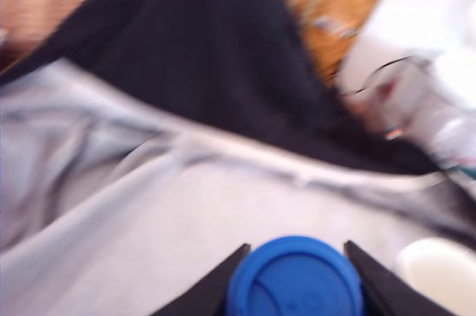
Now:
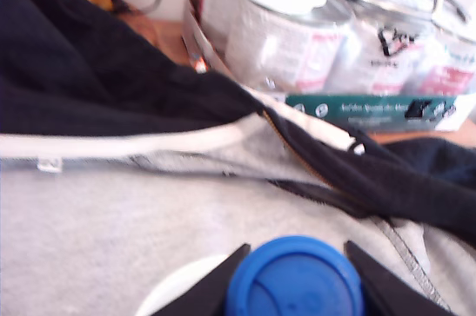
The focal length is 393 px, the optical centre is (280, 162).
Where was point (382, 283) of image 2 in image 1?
on the gripper
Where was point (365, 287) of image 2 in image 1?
on the gripper
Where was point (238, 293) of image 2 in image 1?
on the gripper
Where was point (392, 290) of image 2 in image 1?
on the gripper
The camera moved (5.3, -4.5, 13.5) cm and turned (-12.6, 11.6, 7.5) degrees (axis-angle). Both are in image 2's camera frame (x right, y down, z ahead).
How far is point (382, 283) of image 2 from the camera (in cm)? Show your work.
In image 1: it moves with the camera, so can't triangulate
Estimated depth ≈ 9.8 cm
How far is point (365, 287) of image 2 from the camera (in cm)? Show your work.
In image 1: it moves with the camera, so can't triangulate
Estimated depth ≈ 9.9 cm
